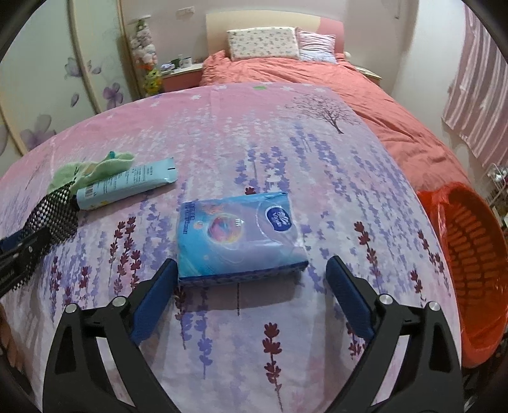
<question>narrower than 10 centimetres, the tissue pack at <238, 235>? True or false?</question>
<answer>True</answer>
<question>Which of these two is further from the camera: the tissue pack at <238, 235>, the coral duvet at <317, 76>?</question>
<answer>The coral duvet</answer>
